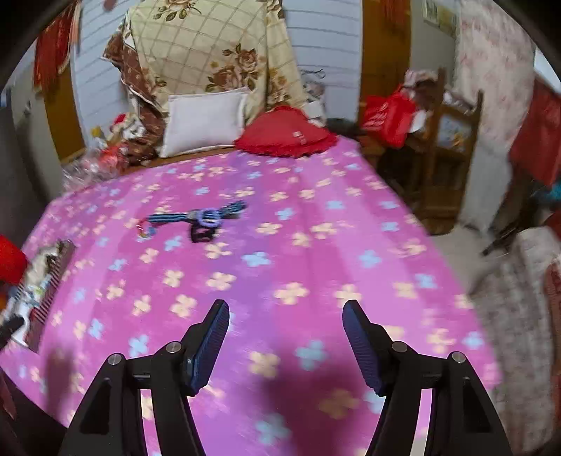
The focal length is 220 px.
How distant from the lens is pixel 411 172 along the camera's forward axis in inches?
36.89

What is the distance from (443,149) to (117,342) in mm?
1352

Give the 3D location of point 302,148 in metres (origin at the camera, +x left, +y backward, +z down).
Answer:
(-0.068, -0.683, -0.343)

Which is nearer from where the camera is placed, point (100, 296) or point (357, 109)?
point (100, 296)

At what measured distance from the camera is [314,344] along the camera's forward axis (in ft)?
0.880

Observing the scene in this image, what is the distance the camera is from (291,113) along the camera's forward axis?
0.823m

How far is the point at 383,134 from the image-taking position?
0.870 meters

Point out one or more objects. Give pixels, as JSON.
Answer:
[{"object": "striped tray", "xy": [49, 293]}]

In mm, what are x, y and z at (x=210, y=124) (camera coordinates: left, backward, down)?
(334, -848, -580)

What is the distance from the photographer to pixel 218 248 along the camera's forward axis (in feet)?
1.306

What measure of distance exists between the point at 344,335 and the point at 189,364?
0.833 ft

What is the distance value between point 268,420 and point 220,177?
60.6 cm

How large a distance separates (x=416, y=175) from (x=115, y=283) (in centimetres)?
125.9

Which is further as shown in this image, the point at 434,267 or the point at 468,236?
the point at 468,236

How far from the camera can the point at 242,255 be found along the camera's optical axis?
1.261 feet

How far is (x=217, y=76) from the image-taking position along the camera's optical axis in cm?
80.1

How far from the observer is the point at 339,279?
343mm

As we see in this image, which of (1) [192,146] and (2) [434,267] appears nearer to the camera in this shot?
(2) [434,267]
